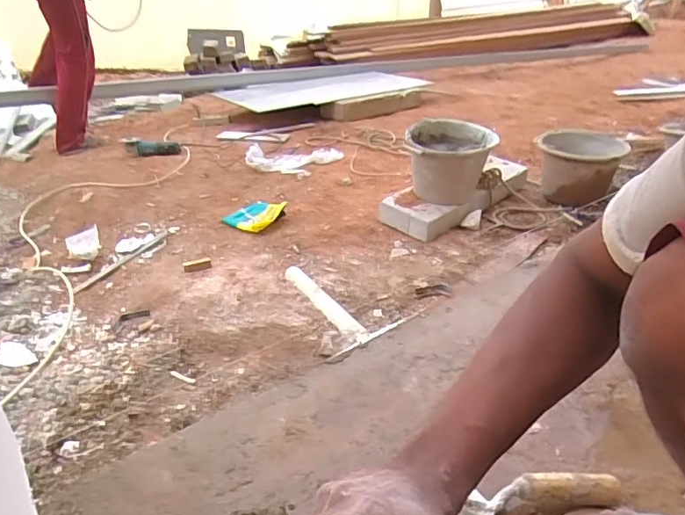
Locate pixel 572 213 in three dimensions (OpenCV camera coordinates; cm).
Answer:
(75.0, -14.5, 165.9)

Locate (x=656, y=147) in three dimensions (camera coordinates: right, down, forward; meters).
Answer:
(1.414, -0.497, 2.292)

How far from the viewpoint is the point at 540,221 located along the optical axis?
166.4 cm

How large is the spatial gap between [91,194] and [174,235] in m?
0.540

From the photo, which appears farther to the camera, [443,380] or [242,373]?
[242,373]

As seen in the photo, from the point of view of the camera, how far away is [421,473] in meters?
0.341

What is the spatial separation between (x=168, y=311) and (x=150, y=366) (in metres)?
0.225

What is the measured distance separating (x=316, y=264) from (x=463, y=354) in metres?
0.661

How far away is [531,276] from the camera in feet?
3.518

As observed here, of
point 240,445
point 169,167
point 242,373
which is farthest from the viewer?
point 169,167

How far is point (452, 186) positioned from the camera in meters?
1.649

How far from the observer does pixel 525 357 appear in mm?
388

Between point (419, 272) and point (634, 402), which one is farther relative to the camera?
point (419, 272)

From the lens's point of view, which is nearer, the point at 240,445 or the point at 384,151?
the point at 240,445

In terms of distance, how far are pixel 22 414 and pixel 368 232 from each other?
3.386ft

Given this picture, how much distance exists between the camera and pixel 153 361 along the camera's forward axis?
1.154 meters

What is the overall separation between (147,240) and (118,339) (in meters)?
0.477

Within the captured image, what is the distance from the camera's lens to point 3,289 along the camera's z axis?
5.025ft

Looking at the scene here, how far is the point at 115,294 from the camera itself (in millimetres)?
1429

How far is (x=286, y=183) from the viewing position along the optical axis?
201.0cm

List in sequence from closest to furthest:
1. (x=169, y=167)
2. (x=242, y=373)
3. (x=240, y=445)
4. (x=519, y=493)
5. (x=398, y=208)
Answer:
(x=519, y=493), (x=240, y=445), (x=242, y=373), (x=398, y=208), (x=169, y=167)

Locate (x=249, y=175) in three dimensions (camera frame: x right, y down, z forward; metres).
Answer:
(-0.388, -0.344, 2.104)

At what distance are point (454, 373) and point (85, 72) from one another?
217.1 centimetres
